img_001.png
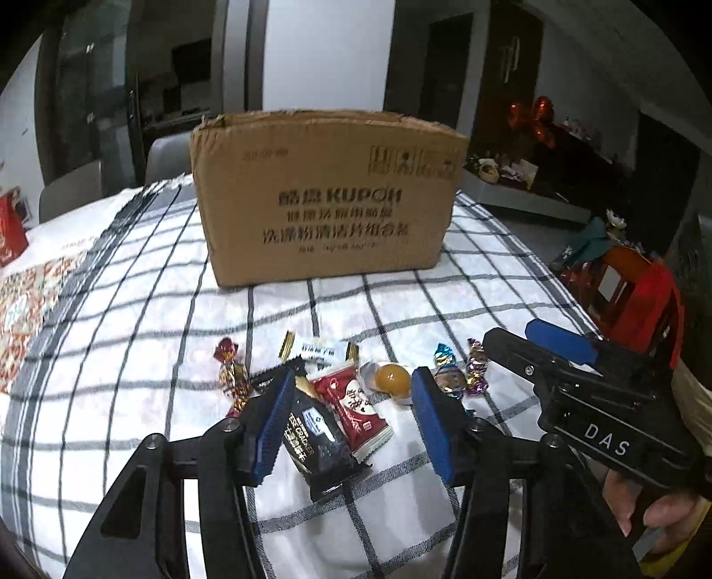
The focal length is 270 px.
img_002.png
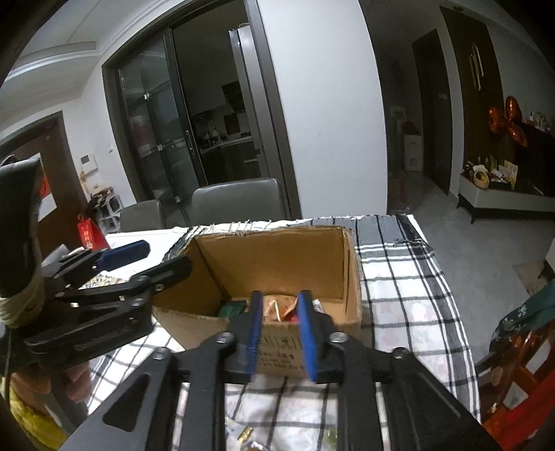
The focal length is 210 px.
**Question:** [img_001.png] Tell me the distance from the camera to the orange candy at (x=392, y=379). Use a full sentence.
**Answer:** The depth of the orange candy at (x=392, y=379) is 180 millimeters.

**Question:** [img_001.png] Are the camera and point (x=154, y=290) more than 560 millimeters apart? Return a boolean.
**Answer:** false

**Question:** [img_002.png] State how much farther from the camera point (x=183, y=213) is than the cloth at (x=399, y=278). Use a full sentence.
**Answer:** Relative to the camera, point (x=183, y=213) is deeper than the cloth at (x=399, y=278) by 1510 millimeters.

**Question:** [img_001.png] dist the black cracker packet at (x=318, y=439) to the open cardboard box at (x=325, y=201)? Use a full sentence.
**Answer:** Measured in 3D, the distance from the black cracker packet at (x=318, y=439) to the open cardboard box at (x=325, y=201) is 175 millimeters.

